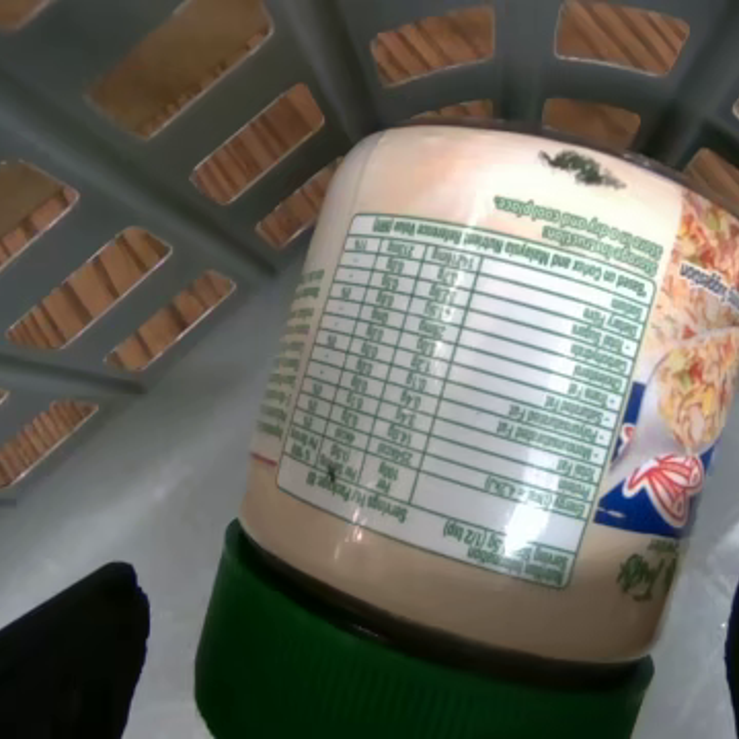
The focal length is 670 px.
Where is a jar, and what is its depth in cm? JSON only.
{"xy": [499, 397], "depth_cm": 7.5}
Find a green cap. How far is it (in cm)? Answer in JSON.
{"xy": [298, 678], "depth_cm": 7.7}
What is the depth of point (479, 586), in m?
0.07
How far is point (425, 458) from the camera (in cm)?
7.5
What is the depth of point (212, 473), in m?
0.15
